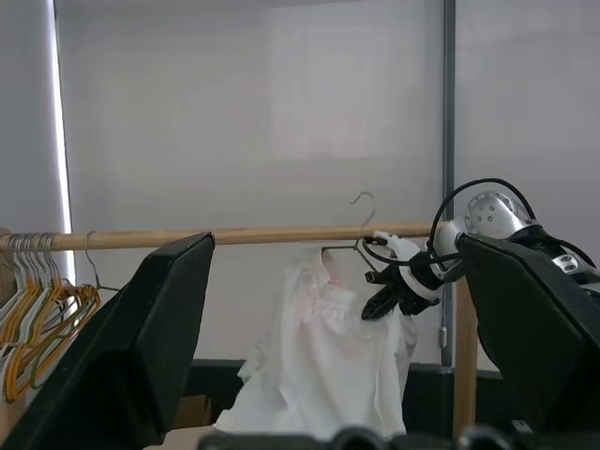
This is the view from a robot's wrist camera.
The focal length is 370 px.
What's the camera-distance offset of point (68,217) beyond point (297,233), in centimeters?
52.2 centimetres
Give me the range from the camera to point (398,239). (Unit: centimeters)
49.6 centimetres
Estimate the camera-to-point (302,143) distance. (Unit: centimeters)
93.8 centimetres
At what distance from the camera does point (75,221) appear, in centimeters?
108.4 centimetres
